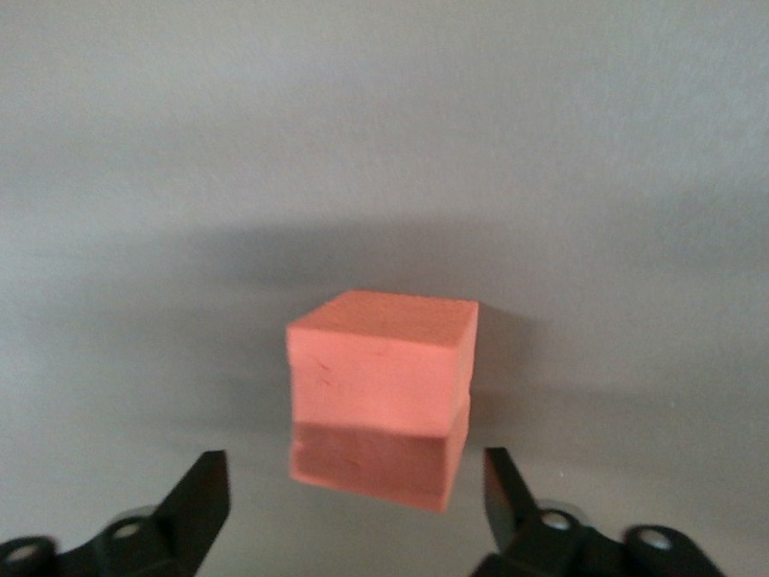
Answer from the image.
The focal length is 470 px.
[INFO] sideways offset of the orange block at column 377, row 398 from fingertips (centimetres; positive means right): 0.8
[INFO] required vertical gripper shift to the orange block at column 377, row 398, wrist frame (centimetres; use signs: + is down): -2.7
